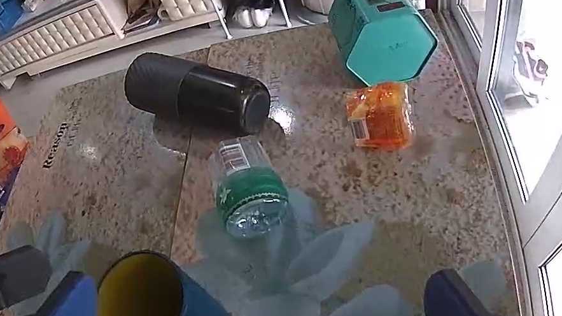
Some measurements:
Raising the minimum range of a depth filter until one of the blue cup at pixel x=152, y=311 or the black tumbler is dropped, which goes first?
The blue cup.
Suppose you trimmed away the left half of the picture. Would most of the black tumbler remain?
No.
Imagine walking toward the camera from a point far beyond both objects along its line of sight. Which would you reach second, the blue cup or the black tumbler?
The blue cup.
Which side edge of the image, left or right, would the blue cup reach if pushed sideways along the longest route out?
Right.
